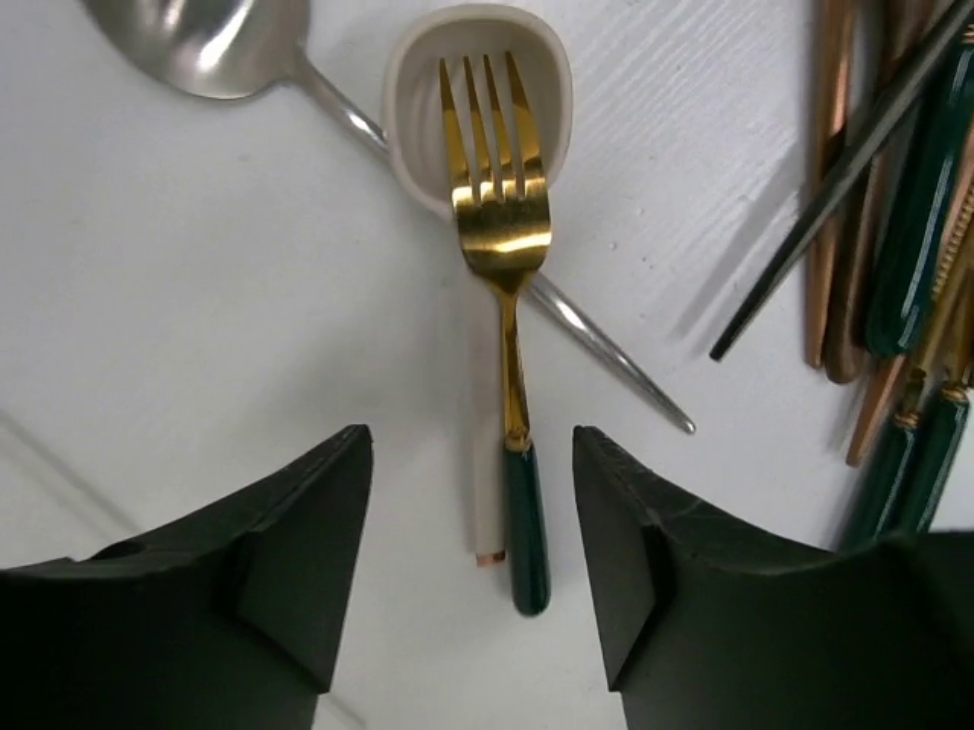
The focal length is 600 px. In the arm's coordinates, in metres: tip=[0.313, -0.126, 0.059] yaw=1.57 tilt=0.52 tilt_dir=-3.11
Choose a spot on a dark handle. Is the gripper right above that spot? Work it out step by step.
Dark handle: pixel (525, 516)
Spot straight below the gripper: (476, 369)
Offset right in the picture ~ 0.016 m
Offset up in the picture ~ -0.048 m
Picture right, in the arm's axes = (cos(yaw), sin(yaw)) = (cos(1.57), sin(1.57)) = (0.001, 1.000)
Picture up, in the arm's axes = (-sin(yaw), cos(yaw)) = (-1.000, 0.001)
Move = offset right * picture right + offset up * picture up = 0.016 * (0.001, 1.000) + (-0.048) * (-1.000, 0.001) = (0.048, 0.016) m
New position = tip + move = (0.313, -0.126) + (0.048, 0.016) = (0.361, -0.110) m
Length of the move = sqrt(0.048**2 + 0.016**2) = 0.051 m
Lined up (within 0.02 m)? 0.051 >= 0.02, so no
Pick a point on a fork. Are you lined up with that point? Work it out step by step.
Fork: pixel (502, 213)
Spot straight below the gripper: (476, 369)
Offset right in the picture ~ 0.009 m
Offset up in the picture ~ 0.053 m
Picture right, in the arm's axes = (cos(yaw), sin(yaw)) = (cos(1.57), sin(1.57)) = (0.001, 1.000)
Picture up, in the arm's axes = (-sin(yaw), cos(yaw)) = (-1.000, 0.001)
Move = offset right * picture right + offset up * picture up = 0.009 * (0.001, 1.000) + 0.053 * (-1.000, 0.001) = (-0.053, 0.009) m
New position = tip + move = (0.313, -0.126) + (-0.053, 0.009) = (0.260, -0.117) m
Length of the move = sqrt((-0.053)**2 + 0.009**2) = 0.054 m
Lined up (within 0.02 m)? 0.054 >= 0.02, so no
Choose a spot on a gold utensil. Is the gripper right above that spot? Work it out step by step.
Gold utensil: pixel (827, 117)
Spot straight below the gripper: (476, 369)
Offset right in the picture ~ 0.096 m
Offset up in the picture ~ 0.075 m
Picture right, in the arm's axes = (cos(yaw), sin(yaw)) = (cos(1.57), sin(1.57)) = (0.001, 1.000)
Picture up, in the arm's axes = (-sin(yaw), cos(yaw)) = (-1.000, 0.001)
Move = offset right * picture right + offset up * picture up = 0.096 * (0.001, 1.000) + 0.075 * (-1.000, 0.001) = (-0.075, 0.096) m
New position = tip + move = (0.313, -0.126) + (-0.075, 0.096) = (0.238, -0.030) m
Length of the move = sqrt((-0.075)**2 + 0.096**2) = 0.122 m
Lined up (within 0.02 m)? 0.122 >= 0.02, so no
